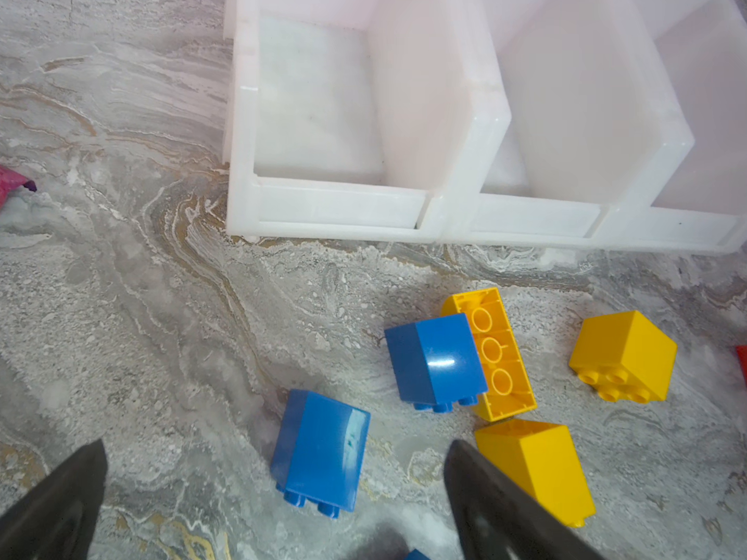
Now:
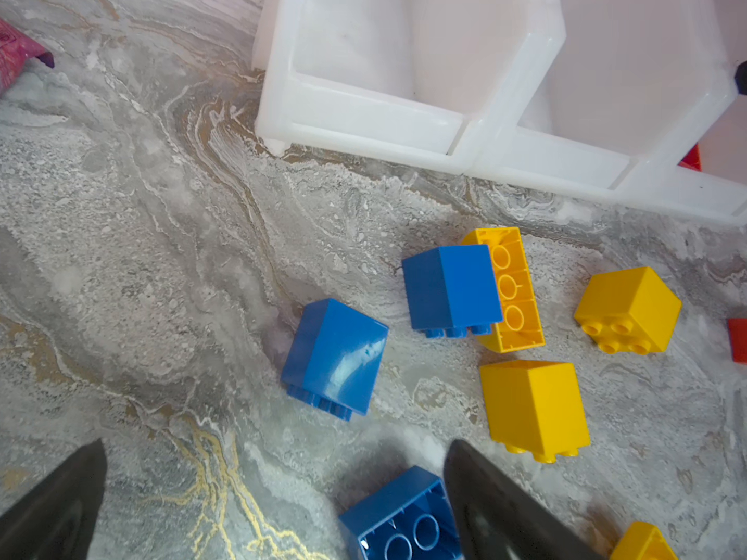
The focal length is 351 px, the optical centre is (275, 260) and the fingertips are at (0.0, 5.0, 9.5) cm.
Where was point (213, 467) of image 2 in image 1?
out of view
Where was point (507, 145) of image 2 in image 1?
[474, 212]
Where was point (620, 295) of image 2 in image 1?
[610, 344]
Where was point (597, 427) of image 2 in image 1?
[608, 482]
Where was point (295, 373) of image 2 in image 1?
[283, 465]
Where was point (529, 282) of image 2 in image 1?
[513, 342]
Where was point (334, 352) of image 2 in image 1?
[316, 446]
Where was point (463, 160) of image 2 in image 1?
[432, 231]
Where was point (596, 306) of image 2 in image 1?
[588, 356]
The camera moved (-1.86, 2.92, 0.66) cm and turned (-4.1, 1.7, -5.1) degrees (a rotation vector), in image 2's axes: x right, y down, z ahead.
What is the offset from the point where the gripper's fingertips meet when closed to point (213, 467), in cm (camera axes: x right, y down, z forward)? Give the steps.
Match in image 1: out of view, so can't triangulate
Estimated depth ≈ 15.9 cm
Right of the camera ≈ -2.8 cm
Down from the camera ≈ 8.8 cm
From the fingertips = (right, down, depth) − fingertips = (-2.8, 8.8, 15.9) − (0.0, 5.0, 9.5) = (-2.8, 3.8, 6.4) cm
If I closed now, would that point be between the fingertips? no
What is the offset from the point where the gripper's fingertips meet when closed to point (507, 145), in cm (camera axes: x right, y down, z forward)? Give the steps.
Match in image 1: (474, 212)
Lens distortion: small
With the camera's turn undone = (474, 212) rotated by (4.1, -1.7, 5.1) degrees = (467, 205)
Shift in y = 205 − 145 = 60 px
Pixels from centre = 205 − 260 = -55 px
Depth = (focal length × move down − pixels from centre × move ahead) ÷ shift = (351 × 2.92 − (-55) × 0.66) ÷ 60 = (1024.92 − (-36.3)) ÷ 60 = 1061.22 ÷ 60 = 17.7 cm
Right of the camera ≈ 11.7 cm
Down from the camera ≈ -5.5 cm
From the fingertips = (right, down, depth) − fingertips = (11.7, -5.5, 17.7) − (0.0, 5.0, 9.5) = (11.7, -10.5, 8.2) cm
If I closed now, would that point be between the fingertips? no
